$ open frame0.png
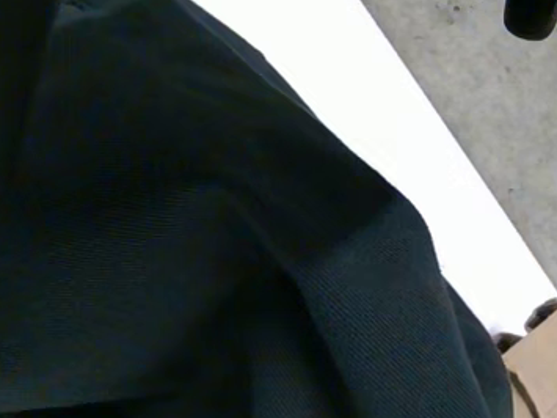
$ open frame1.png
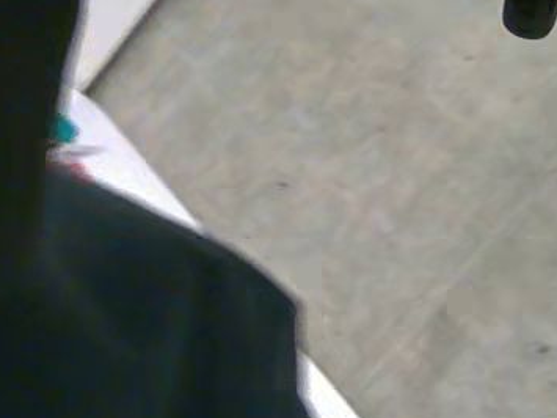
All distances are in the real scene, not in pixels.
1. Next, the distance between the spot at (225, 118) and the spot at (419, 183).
around 26.8 cm
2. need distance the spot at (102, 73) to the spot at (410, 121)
around 47.3 cm
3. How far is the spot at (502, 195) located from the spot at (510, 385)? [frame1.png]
around 16.3 cm
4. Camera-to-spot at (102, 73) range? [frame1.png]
around 88.0 cm
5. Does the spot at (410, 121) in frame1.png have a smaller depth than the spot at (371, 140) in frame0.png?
nope
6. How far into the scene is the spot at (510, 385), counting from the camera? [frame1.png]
around 48.4 cm
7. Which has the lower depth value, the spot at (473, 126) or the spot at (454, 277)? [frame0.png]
the spot at (454, 277)
